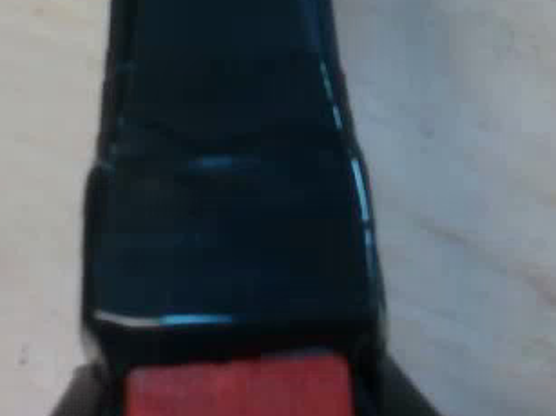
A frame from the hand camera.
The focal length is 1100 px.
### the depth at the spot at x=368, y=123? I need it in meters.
approximately 0.181 meters

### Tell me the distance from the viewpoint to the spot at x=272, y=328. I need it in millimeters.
approximately 91 millimeters

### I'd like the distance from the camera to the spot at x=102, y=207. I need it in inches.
approximately 3.7 inches

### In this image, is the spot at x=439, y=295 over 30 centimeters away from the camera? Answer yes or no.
no

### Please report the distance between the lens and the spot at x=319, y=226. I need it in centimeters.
approximately 9.4 centimeters

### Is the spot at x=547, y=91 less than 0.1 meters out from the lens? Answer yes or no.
no

